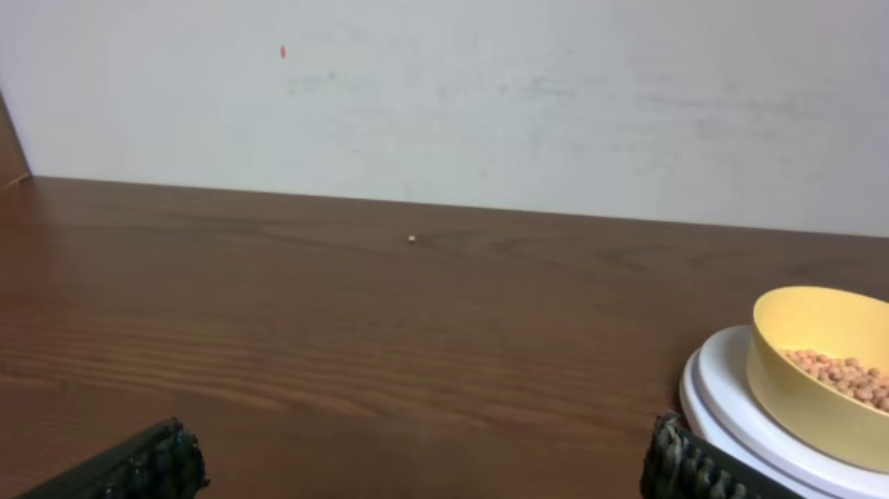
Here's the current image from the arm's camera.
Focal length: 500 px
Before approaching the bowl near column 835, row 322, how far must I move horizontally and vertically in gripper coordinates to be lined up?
258 mm to the right, then 90 mm down
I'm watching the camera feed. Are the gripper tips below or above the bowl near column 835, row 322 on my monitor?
below
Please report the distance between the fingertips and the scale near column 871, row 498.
about 275 mm
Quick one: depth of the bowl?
about 312 mm
